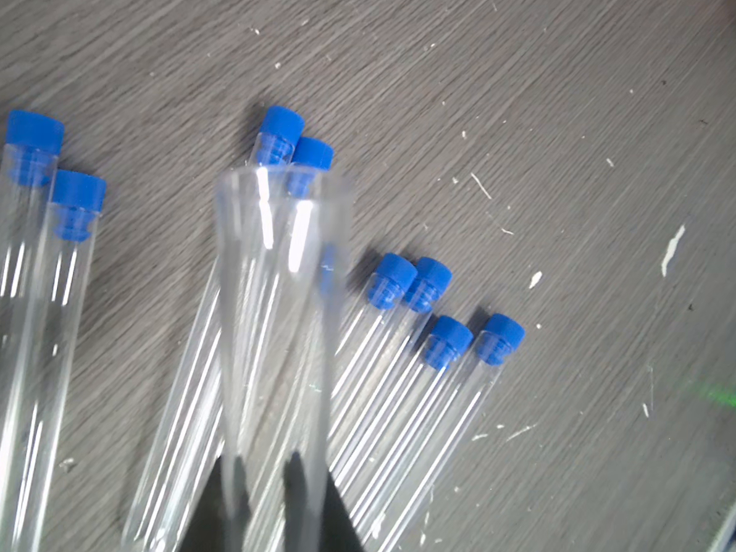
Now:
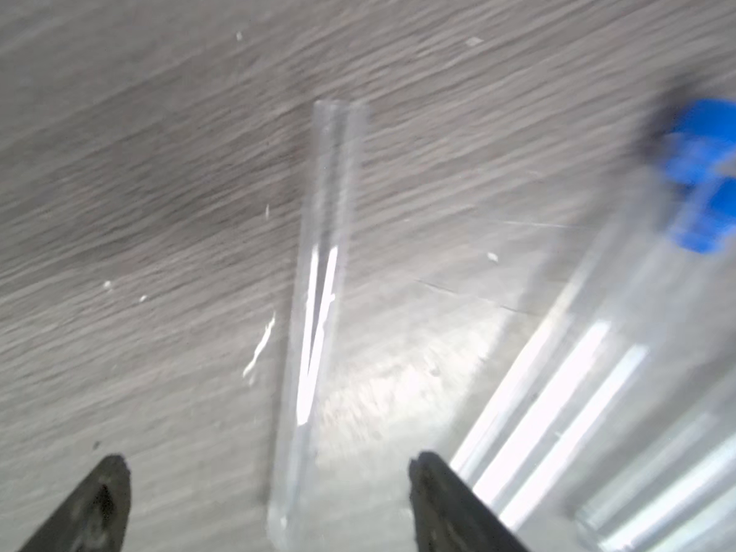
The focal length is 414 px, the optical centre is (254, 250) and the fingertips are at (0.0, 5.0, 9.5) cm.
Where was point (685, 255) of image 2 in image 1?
[59, 244]
